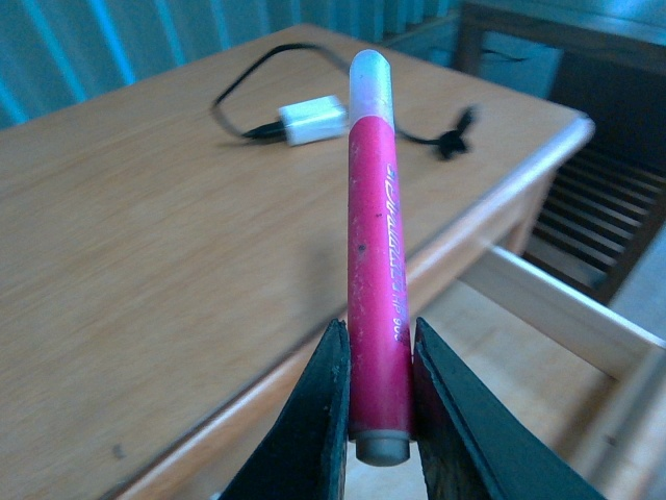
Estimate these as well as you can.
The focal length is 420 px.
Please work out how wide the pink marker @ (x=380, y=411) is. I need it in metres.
0.015 m or so.
